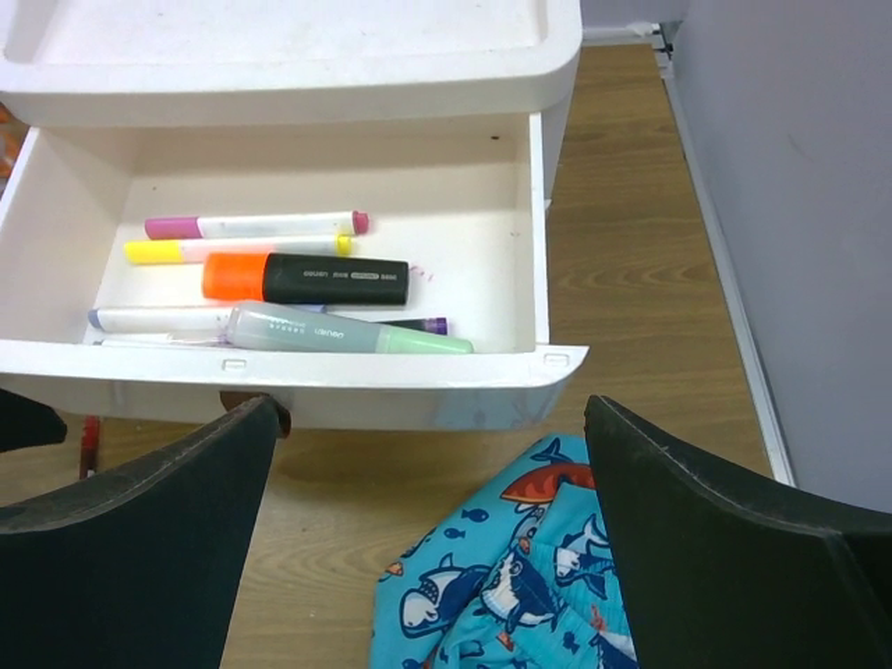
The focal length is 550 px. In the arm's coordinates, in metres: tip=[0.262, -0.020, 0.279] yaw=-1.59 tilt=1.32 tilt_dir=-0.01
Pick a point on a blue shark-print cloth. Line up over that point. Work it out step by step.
Blue shark-print cloth: pixel (509, 586)
Spot straight below the gripper: (456, 524)
Offset right in the picture ≈ 0.033 m
Offset up in the picture ≈ -0.040 m
Picture right, in the arm's axes = (cos(yaw), sin(yaw)) = (cos(-1.59), sin(-1.59)) = (-0.019, -1.000)
Picture up, in the arm's axes = (-sin(yaw), cos(yaw)) = (1.000, -0.019)
Move = offset right × picture right + offset up × picture up = 0.033 × (-0.019, -1.000) + (-0.040) × (1.000, -0.019) = (-0.041, -0.032) m
Target = tip + move = (0.262, -0.020) + (-0.041, -0.032) = (0.221, -0.052) m
Length of the move = √((-0.041)² + (-0.032)²) = 0.052 m
Lined up before moving (within 0.02 m)? 0.052 ≥ 0.02, so no
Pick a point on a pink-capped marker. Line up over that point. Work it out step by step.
Pink-capped marker: pixel (351, 223)
Spot straight below the gripper: (456, 524)
Offset right in the picture ≈ -0.050 m
Offset up in the picture ≈ 0.137 m
Picture right, in the arm's axes = (cos(yaw), sin(yaw)) = (cos(-1.59), sin(-1.59)) = (-0.019, -1.000)
Picture up, in the arm's axes = (-sin(yaw), cos(yaw)) = (1.000, -0.019)
Move = offset right × picture right + offset up × picture up = -0.050 × (-0.019, -1.000) + 0.137 × (1.000, -0.019) = (0.138, 0.047) m
Target = tip + move = (0.262, -0.020) + (0.138, 0.047) = (0.400, 0.027) m
Length of the move = √(0.138² + 0.047²) = 0.146 m
Lined up before moving (within 0.02 m)? 0.146 ≥ 0.02, so no
